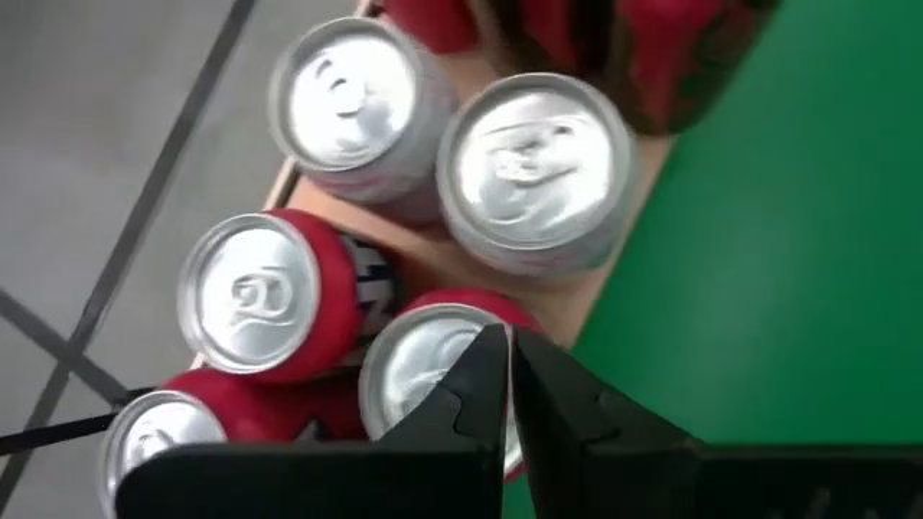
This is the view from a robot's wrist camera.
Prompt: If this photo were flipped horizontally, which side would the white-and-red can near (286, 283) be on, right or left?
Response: Right.

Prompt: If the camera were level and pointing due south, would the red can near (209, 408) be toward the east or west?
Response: East.

